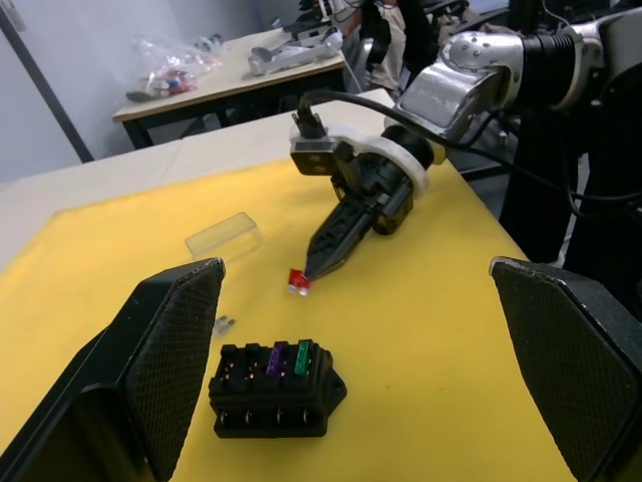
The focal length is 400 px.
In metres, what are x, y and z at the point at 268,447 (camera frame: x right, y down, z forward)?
(-0.028, 0.111, 0.209)

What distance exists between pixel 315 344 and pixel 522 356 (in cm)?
14.2

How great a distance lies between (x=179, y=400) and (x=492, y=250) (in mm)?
257

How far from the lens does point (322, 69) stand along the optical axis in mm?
1100

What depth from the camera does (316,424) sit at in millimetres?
203

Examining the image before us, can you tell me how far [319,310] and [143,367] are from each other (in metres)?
0.22

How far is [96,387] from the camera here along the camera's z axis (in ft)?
0.18

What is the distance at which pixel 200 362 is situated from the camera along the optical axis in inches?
3.34

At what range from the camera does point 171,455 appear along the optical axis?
6.9 centimetres

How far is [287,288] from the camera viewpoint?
1.003ft

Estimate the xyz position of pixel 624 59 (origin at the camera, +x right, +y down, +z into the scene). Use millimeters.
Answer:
(215, -127, 274)

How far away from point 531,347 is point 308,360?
0.14 m

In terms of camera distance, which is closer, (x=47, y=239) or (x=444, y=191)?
(x=444, y=191)

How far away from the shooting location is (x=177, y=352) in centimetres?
7.3

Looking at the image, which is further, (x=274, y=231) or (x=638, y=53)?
(x=274, y=231)

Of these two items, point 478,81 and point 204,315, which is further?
point 478,81

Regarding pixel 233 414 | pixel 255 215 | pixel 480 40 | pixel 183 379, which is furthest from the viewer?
pixel 255 215

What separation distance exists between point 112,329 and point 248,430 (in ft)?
0.55

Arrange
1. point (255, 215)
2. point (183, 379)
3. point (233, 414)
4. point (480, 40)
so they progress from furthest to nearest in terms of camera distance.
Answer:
point (255, 215), point (480, 40), point (233, 414), point (183, 379)

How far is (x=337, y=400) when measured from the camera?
0.21 metres

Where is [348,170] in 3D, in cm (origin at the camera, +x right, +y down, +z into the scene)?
(2.0, -5.1, 29.1)

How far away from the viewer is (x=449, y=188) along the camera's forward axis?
1.172 feet
